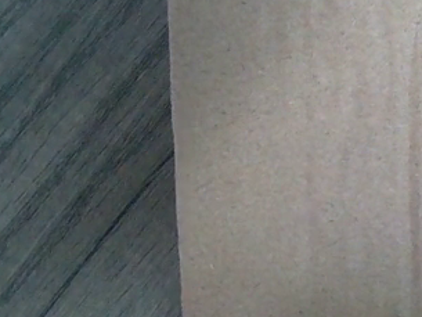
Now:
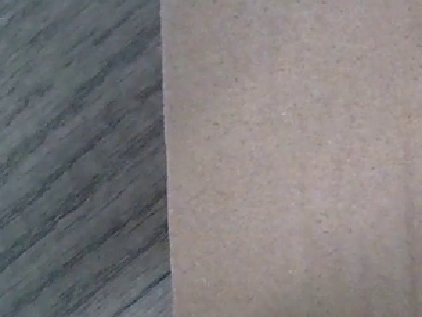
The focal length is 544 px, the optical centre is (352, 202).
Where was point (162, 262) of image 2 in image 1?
out of view
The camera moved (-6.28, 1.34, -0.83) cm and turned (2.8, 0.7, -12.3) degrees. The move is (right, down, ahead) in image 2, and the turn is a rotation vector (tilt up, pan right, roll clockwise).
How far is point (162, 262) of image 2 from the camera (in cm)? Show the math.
Match in image 1: out of view, so can't triangulate
Depth ≈ 16.4 cm
